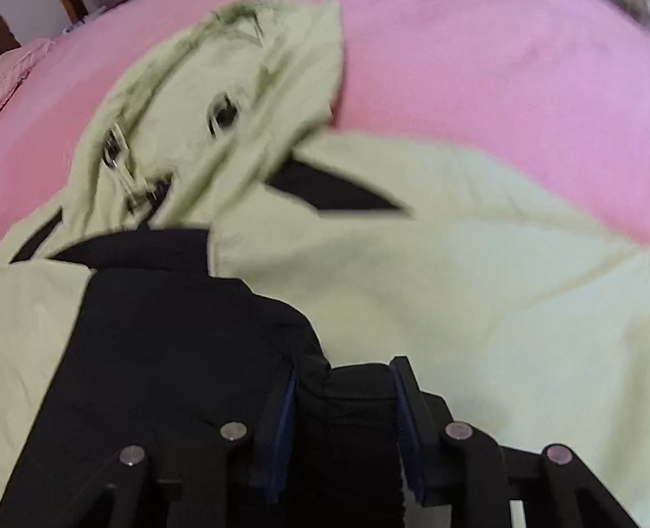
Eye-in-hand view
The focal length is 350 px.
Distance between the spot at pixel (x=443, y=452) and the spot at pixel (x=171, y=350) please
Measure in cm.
11.3 centimeters
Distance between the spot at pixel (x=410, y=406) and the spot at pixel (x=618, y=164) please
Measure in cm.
20.7 centimeters
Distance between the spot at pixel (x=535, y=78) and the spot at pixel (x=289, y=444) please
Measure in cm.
28.8 centimeters
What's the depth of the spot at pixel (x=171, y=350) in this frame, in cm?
13.2 centimeters
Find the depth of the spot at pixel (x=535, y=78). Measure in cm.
20.3 centimeters
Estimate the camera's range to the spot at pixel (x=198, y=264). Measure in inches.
5.8 inches
